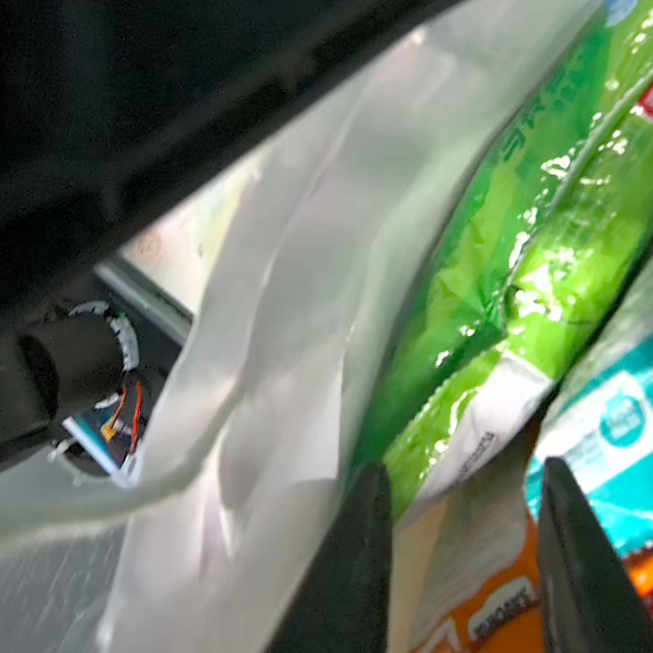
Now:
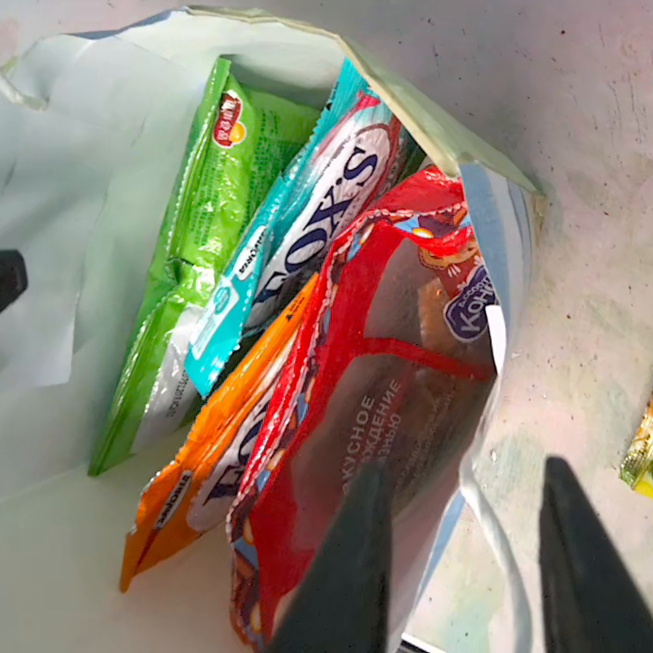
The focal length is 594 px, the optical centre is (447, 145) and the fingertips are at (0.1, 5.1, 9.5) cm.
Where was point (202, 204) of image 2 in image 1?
[577, 209]
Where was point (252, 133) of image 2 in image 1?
out of view
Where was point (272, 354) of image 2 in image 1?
out of view
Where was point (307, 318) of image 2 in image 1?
out of view
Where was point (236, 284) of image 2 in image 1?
out of view
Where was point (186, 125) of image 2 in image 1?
[561, 44]
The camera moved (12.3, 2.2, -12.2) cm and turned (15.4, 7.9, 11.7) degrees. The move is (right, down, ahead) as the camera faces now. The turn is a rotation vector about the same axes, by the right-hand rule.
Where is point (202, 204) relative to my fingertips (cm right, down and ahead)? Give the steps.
In image 1: (577, 209)
Lens distortion: small
Without the rotation = (577, 209) rotated by (-15.4, -7.9, -11.7) degrees = (526, 354)
Shift in x = 526 - 202 = 324 px
Pixels from centre = 526 - 447 = 79 px
Depth = (focal length * move right - pixels from centre * move ahead) / shift = (594 * 12.3 - 79 * (-12.2)) / 324 = (7306.2 - (-963.8)) / 324 = 8270 / 324 = 25.5 cm
Right of the camera: about -10.6 cm
Down from the camera: about 2.3 cm
Offset = (right, down, depth) - fingertips = (-10.6, 2.3, 25.5) - (0.1, 5.1, 9.5) = (-10.7, -2.8, 16.0) cm
Between the fingers? no
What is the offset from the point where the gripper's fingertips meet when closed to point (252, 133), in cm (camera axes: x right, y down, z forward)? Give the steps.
In image 1: out of view, so can't triangulate
Depth: about 24.8 cm
Right of the camera = (x - centre x) * depth / focal length = (252 - 447) * 24.8 / 594 = -8.1 cm
Down from the camera = (y - centre y) * depth / focal length = (133 - 145) * 24.8 / 594 = -0.5 cm
Offset = (right, down, depth) - fingertips = (-8.1, -0.5, 24.8) - (0.1, 5.1, 9.5) = (-8.2, -5.6, 15.3) cm
Between the fingers? no
